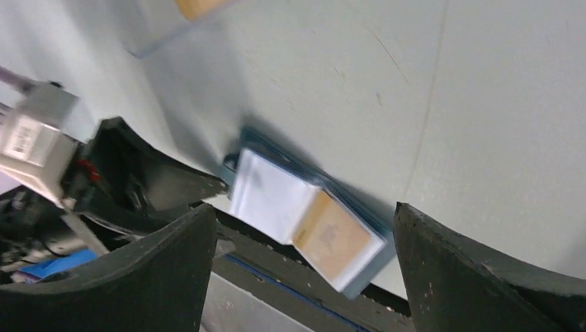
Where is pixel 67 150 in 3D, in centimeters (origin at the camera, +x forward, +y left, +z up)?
(25.3, 15.8, 1.1)

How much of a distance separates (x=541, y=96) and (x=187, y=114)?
0.27 metres

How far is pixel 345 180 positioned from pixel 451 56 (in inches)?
4.70

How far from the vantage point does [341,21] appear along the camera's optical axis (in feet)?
0.66

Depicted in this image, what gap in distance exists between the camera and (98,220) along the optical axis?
236 mm

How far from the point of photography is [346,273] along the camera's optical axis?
30.3 centimetres

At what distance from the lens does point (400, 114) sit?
21.4 centimetres

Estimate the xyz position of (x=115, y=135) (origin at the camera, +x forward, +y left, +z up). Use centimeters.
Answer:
(30.4, 15.0, 2.5)

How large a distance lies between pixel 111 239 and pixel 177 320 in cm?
17.8

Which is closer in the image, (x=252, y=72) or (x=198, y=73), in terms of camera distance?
(x=252, y=72)

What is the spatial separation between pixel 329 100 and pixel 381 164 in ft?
0.18

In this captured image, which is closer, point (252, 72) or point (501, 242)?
point (501, 242)

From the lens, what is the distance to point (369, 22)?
193mm

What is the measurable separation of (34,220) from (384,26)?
281 mm

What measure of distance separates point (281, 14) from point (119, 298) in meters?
0.19

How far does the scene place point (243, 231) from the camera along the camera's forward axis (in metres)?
0.40

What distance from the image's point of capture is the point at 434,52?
7.21 inches

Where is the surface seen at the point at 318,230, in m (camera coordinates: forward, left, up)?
(0.299, -0.022, -0.054)

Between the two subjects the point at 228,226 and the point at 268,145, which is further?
the point at 228,226

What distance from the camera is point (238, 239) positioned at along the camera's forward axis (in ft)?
1.35

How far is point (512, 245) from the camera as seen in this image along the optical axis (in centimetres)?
22.0

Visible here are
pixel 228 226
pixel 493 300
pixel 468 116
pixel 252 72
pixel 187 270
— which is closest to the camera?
pixel 493 300

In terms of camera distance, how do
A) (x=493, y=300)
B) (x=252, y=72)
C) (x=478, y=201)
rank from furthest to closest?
(x=252, y=72)
(x=478, y=201)
(x=493, y=300)
